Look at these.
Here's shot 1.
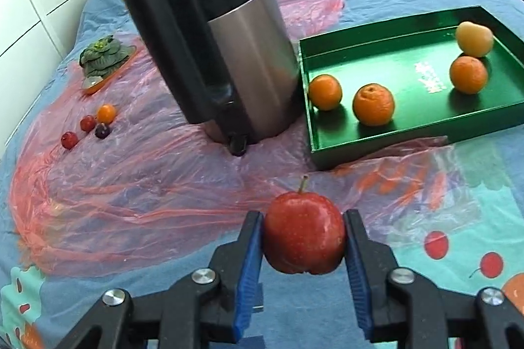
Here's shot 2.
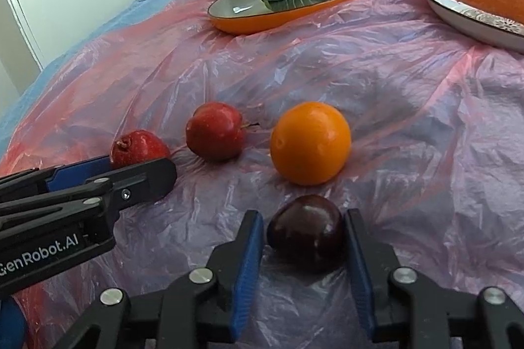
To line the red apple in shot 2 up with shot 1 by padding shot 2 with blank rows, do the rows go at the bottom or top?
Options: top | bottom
top
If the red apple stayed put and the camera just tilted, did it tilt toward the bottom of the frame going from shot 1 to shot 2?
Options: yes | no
yes
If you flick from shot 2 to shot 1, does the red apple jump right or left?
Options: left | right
right
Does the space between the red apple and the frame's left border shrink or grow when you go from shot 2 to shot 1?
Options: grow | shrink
grow
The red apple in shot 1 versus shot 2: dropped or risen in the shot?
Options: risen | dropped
dropped
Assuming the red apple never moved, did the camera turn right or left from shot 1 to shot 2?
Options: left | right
right
